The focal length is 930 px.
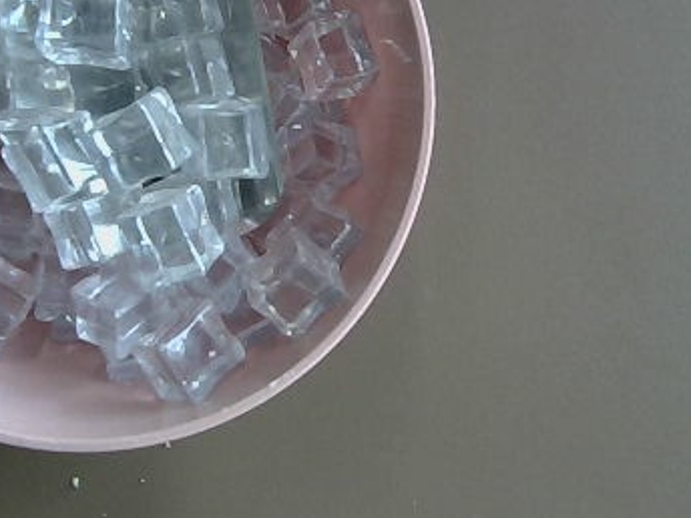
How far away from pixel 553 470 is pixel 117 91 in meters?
0.22

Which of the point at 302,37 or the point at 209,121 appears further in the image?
the point at 302,37

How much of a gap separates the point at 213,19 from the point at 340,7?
5.7 cm

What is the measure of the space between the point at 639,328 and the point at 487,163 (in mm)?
86

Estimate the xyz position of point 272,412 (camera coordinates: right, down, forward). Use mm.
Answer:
(-28, 59, 360)

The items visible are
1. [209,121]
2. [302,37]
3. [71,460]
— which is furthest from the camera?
[71,460]

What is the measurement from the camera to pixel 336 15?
0.31 meters

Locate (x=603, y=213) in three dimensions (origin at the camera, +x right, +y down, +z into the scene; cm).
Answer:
(10.0, -1.8, 36.6)

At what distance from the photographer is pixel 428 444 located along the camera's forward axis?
364 mm

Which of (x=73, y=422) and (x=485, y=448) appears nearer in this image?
(x=73, y=422)

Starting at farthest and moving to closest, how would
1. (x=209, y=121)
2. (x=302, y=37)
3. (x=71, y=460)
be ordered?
(x=71, y=460) → (x=302, y=37) → (x=209, y=121)

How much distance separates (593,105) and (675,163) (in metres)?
0.04

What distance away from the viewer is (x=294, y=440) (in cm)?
36.1

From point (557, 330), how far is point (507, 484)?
62 mm

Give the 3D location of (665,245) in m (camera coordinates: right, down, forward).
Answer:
(0.124, -0.005, 0.368)

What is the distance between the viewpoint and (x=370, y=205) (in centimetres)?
30.4

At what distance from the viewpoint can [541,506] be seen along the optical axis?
14.46 inches

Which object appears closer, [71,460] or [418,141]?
[418,141]

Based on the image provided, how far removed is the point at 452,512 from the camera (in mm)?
365

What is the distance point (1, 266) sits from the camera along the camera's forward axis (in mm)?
298

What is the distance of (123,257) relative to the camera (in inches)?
10.76

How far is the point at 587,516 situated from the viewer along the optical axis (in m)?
0.37

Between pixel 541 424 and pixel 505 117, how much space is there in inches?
4.70
